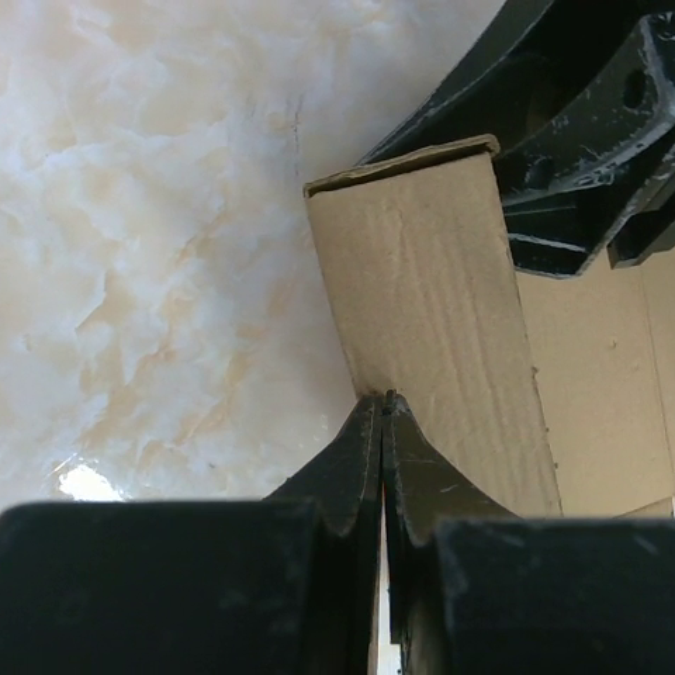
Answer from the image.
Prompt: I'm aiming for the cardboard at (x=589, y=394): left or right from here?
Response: I'm going with right.

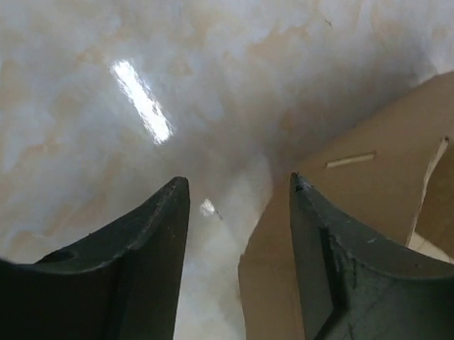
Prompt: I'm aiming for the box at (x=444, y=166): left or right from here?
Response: I'm going with right.

